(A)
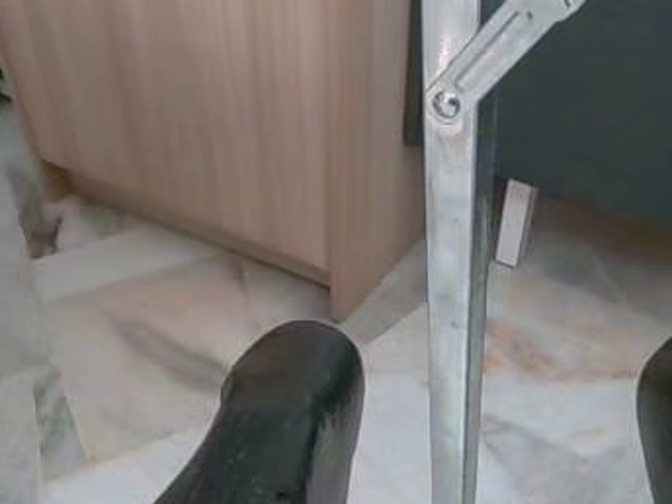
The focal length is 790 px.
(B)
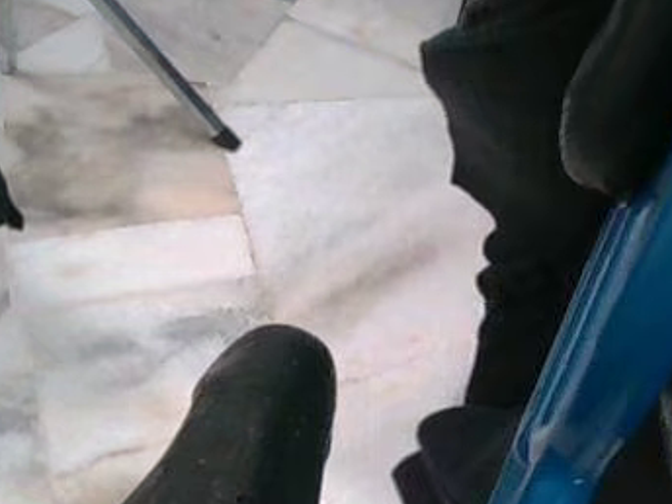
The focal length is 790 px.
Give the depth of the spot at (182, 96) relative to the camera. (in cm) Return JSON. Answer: {"value_cm": 107.0}
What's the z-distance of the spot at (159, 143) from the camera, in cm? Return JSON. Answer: {"value_cm": 114.6}
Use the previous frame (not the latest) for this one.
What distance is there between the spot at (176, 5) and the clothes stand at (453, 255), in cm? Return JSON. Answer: {"value_cm": 75.3}
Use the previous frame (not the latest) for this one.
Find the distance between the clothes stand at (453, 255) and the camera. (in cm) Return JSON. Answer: {"value_cm": 28.8}
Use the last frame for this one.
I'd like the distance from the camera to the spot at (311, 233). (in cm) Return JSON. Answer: {"value_cm": 101.6}
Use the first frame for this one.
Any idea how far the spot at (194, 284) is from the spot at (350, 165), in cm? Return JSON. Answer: {"value_cm": 31.3}
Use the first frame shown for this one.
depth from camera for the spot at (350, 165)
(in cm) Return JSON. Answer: {"value_cm": 98.0}
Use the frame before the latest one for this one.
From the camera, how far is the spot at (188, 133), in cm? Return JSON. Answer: {"value_cm": 106.1}
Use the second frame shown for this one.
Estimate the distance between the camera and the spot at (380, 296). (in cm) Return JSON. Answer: {"value_cm": 94.4}
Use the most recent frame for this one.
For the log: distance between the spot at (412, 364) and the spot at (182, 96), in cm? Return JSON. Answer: {"value_cm": 46.6}
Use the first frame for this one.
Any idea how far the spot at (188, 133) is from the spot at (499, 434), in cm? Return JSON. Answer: {"value_cm": 54.8}
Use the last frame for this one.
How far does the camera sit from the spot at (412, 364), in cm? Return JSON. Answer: {"value_cm": 88.1}
